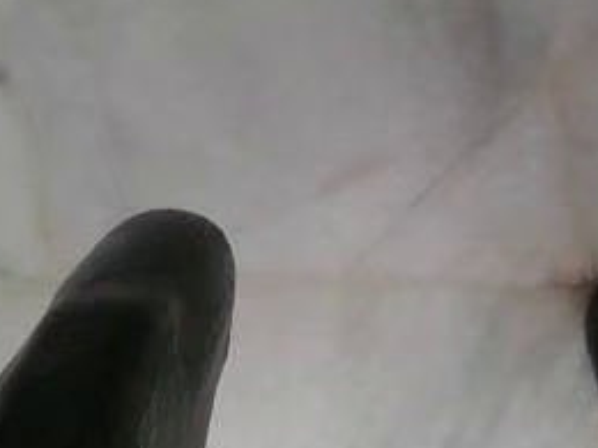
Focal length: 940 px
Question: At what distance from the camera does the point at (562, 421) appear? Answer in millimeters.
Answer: 638 mm

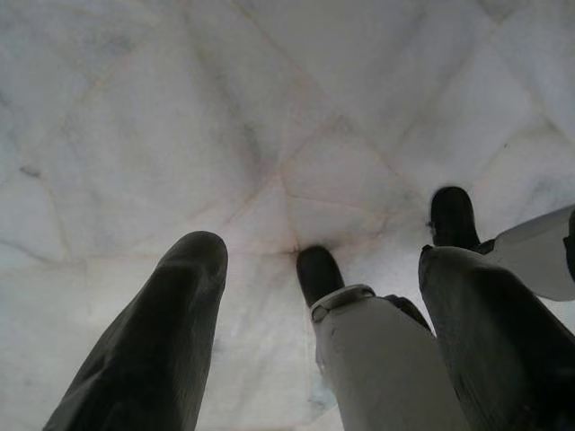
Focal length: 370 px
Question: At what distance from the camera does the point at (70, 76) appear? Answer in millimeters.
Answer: 600 mm

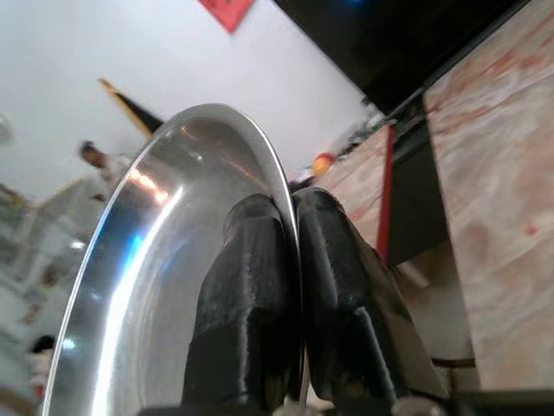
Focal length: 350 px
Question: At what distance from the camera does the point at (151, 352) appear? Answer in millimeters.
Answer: 184 mm

